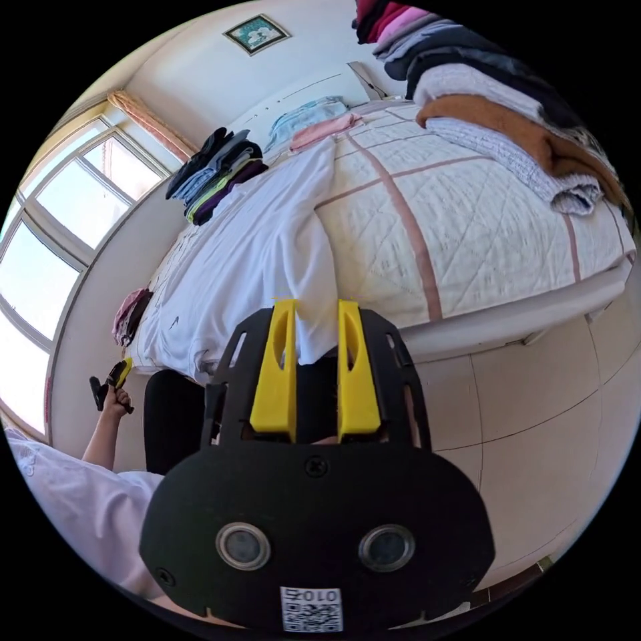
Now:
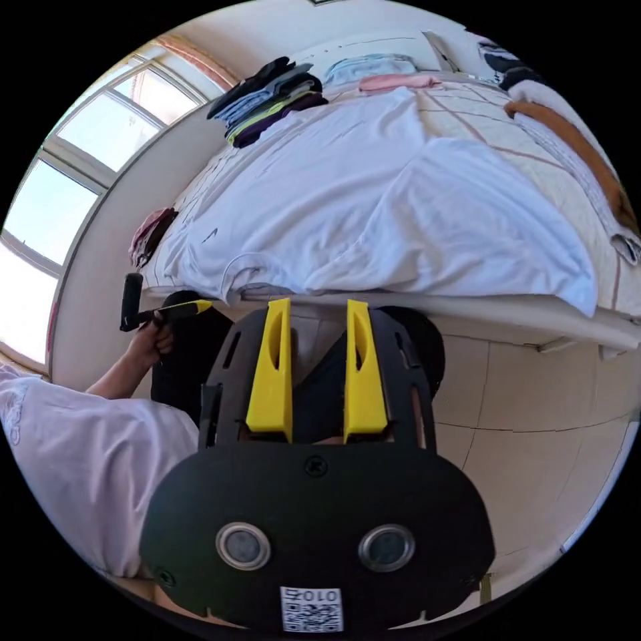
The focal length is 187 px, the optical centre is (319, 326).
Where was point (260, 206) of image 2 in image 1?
[205, 295]
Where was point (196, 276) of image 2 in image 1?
[170, 358]
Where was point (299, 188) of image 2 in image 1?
[231, 275]
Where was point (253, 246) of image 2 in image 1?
[205, 331]
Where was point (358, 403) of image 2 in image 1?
moved
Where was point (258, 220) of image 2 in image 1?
[205, 309]
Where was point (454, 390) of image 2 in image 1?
[448, 414]
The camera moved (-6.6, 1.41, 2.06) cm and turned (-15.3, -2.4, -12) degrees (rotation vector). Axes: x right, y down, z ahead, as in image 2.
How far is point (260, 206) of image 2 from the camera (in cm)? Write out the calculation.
Match in image 1: (205, 295)
Lens distortion: too large to triangulate
Depth by eye ≈ 22.2 cm
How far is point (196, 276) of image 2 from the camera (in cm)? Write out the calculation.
Match in image 1: (170, 358)
Lens distortion: too large to triangulate
Depth by eye ≈ 35.2 cm
